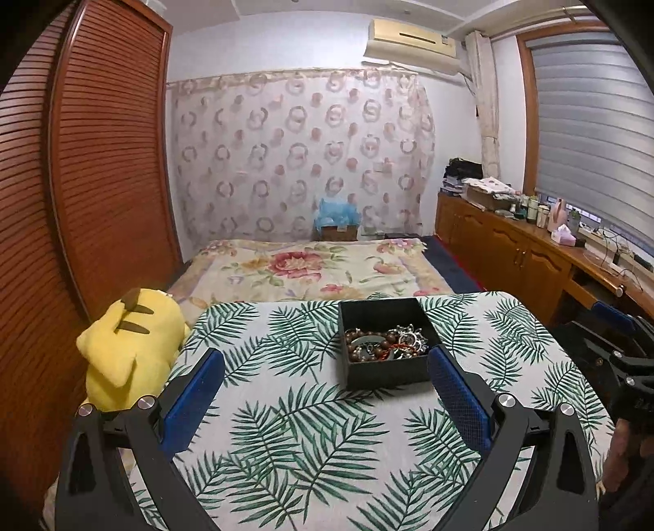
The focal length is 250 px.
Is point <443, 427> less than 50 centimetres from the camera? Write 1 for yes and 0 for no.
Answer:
1
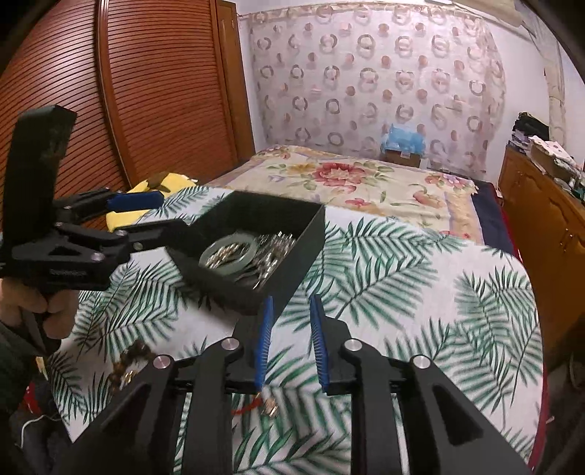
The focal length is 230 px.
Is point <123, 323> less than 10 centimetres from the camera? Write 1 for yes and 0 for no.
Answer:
0
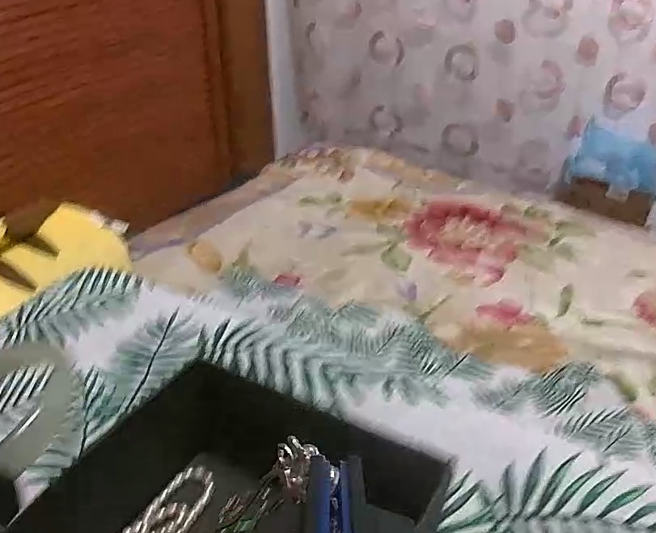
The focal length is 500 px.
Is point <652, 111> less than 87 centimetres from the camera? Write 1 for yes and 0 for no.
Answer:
0
